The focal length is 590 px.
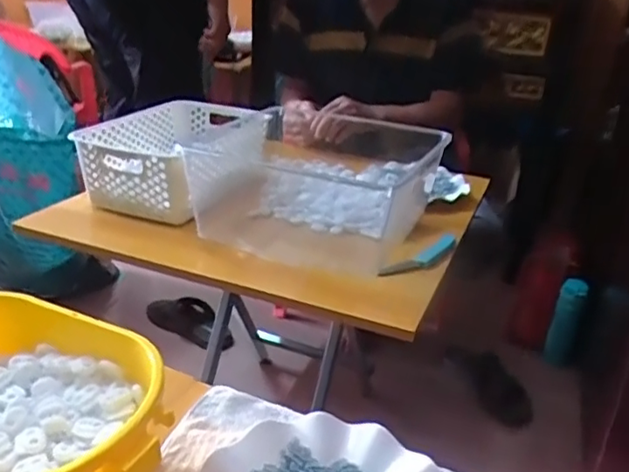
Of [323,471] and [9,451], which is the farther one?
[323,471]

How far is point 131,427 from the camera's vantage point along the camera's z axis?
0.356 metres

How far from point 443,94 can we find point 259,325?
751 mm

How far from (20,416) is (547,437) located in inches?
44.26

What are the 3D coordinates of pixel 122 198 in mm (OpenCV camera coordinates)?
(-286, -55, 878)

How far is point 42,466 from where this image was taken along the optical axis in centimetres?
38.0

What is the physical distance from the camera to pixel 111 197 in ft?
2.906

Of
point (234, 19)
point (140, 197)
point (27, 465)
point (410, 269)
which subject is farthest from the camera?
point (234, 19)

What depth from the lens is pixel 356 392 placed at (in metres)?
1.323

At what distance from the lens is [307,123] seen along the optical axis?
1189 millimetres

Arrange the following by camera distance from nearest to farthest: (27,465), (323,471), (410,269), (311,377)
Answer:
(27,465)
(323,471)
(410,269)
(311,377)

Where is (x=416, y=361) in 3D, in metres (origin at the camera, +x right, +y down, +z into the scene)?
(0.223, 0.275, 1.290)

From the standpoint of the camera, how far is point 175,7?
4.413 ft

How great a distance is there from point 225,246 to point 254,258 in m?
0.049

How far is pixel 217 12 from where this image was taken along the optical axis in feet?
4.385

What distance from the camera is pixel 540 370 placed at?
1283 millimetres

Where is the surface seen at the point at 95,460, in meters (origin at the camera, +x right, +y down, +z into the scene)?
(-0.123, 0.126, 0.331)

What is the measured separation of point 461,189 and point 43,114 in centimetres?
105.4

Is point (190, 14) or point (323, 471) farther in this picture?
point (190, 14)

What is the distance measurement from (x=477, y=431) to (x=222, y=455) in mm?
980

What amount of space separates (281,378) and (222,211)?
0.579 metres

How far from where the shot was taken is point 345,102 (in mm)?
1187

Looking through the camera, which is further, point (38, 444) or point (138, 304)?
point (138, 304)
